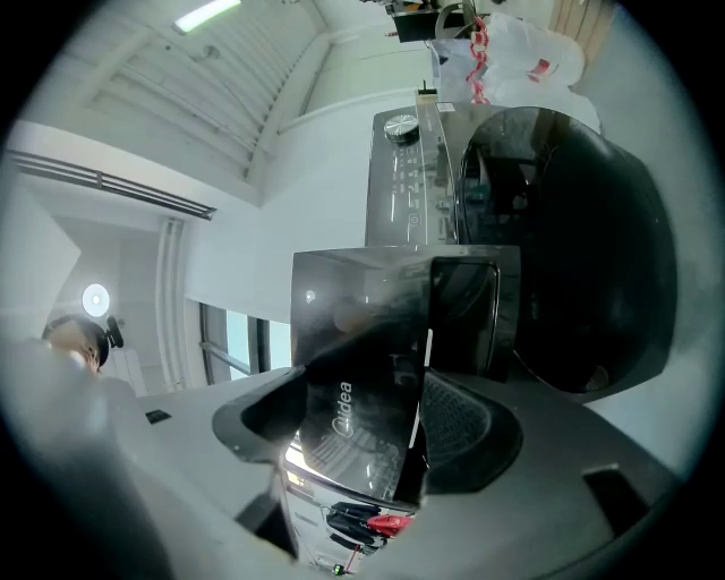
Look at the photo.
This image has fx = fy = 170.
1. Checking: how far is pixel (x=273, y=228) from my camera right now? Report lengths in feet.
5.0 feet.
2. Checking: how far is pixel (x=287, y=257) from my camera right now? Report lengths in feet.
4.8 feet.
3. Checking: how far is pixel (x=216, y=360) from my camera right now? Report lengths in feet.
7.7 feet.
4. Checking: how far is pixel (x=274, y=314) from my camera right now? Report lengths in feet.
4.9 feet.
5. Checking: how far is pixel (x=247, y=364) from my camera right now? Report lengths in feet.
6.8 feet.
